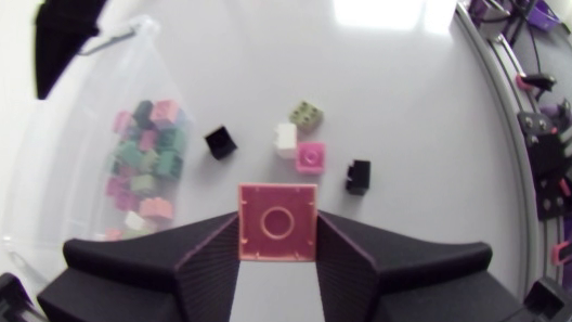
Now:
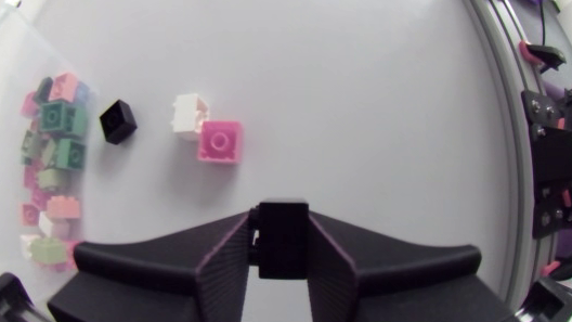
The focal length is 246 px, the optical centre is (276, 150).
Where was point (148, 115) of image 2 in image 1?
[247, 139]
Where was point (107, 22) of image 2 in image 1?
[195, 63]
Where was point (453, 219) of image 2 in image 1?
[474, 213]
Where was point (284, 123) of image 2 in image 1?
[352, 147]
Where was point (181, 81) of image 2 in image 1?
[273, 116]
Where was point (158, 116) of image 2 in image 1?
[256, 140]
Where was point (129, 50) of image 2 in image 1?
[222, 89]
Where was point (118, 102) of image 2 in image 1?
[223, 127]
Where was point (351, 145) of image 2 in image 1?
[398, 162]
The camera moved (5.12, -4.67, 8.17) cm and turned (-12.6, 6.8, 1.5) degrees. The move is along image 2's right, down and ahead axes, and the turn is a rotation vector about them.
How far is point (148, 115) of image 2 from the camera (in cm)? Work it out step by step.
Same point in image 1: (247, 139)
Lens distortion: too large to triangulate
Depth ≈ 22.2 cm
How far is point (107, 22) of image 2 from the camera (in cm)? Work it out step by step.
Same point in image 1: (195, 63)
Lens distortion: too large to triangulate
Depth ≈ 26.0 cm
